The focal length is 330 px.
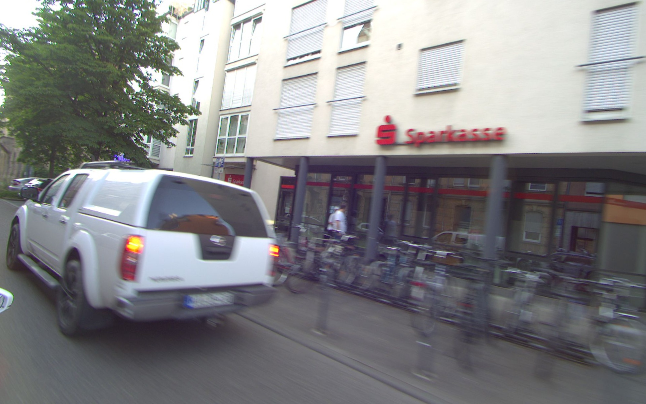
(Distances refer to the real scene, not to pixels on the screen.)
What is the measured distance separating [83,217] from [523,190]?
1001cm

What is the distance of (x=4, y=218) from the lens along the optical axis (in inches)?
468

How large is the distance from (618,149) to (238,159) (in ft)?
53.0

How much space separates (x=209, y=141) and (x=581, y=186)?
19260 millimetres

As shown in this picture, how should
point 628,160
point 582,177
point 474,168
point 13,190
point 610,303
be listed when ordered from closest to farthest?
point 610,303
point 628,160
point 582,177
point 474,168
point 13,190

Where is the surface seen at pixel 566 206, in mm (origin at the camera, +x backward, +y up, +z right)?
(-8572, 121, 6242)

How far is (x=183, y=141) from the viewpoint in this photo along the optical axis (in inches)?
896

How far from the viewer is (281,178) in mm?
17564

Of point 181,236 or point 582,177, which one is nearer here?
point 181,236

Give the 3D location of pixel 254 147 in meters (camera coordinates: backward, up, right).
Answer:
(-13.52, 2.50, -2.85)

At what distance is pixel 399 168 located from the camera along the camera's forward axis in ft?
37.0

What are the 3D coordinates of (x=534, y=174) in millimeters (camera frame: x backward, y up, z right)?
(-8798, 934, 5562)

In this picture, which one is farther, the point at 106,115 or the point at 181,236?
the point at 106,115

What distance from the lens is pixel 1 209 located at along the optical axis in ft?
47.1

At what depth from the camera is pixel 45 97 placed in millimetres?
12873

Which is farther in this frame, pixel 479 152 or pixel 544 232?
pixel 544 232

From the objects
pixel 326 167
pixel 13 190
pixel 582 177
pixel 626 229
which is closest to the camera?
pixel 582 177

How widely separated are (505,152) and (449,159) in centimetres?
154

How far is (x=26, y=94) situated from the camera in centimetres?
1240

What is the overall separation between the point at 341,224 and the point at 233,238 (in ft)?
23.4

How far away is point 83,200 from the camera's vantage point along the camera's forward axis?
386 centimetres

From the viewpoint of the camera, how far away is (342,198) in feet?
45.7

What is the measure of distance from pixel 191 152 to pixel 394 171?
1759 centimetres
